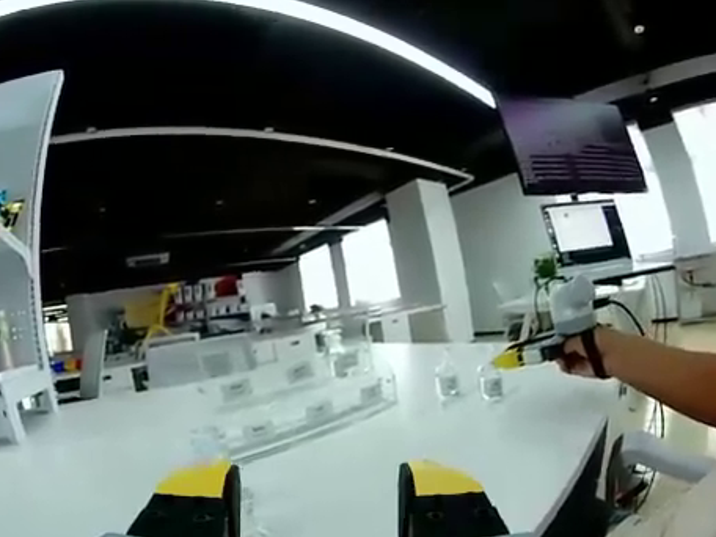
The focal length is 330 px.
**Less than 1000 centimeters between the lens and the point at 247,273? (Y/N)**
Y

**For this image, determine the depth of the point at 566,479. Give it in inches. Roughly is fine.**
Looks like 9 inches.

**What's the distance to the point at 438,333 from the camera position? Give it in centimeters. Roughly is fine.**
Close to 443 centimeters.

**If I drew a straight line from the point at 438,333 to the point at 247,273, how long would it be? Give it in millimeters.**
The distance is about 3487 millimeters.

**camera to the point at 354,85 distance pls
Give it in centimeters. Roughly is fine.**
280 centimeters or so.

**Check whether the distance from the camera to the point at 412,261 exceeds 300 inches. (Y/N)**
N

